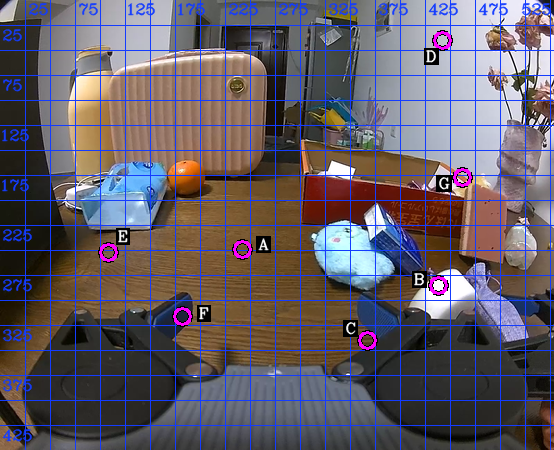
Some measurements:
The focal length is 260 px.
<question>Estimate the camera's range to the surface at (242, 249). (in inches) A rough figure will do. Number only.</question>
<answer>12</answer>
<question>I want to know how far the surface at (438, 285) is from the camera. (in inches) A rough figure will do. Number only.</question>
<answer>7</answer>
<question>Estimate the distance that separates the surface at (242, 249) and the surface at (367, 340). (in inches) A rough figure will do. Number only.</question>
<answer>7</answer>
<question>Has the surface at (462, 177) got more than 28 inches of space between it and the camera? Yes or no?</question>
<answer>no</answer>
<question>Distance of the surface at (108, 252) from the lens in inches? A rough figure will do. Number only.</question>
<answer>11</answer>
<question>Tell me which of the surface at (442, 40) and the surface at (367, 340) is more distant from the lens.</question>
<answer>surface at (442, 40)</answer>
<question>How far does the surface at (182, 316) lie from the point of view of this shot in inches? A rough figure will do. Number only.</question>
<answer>5</answer>
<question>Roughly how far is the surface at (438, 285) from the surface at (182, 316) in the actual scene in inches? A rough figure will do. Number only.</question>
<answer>7</answer>
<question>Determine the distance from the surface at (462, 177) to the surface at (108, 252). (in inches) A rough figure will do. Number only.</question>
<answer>24</answer>
